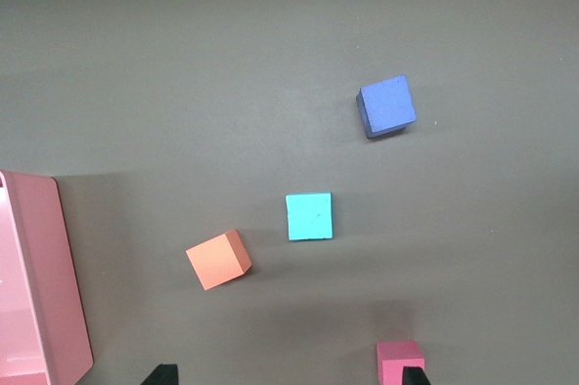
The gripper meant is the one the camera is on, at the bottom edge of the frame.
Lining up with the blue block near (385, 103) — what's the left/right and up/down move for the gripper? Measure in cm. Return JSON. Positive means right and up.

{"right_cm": 9.8, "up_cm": 19.7}

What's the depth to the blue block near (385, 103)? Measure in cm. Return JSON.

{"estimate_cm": 47.7}

